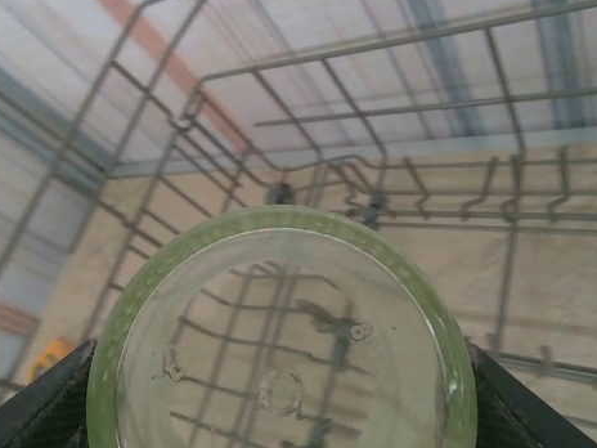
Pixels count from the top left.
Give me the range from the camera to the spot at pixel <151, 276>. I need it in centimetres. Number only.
9.0

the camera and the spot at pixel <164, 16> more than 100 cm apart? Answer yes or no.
no

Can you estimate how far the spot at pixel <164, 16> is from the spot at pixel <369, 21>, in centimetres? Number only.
19.1

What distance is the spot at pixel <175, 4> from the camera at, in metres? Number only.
0.432

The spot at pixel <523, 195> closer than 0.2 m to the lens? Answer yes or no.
no

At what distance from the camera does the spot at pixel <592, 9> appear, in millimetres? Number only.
333

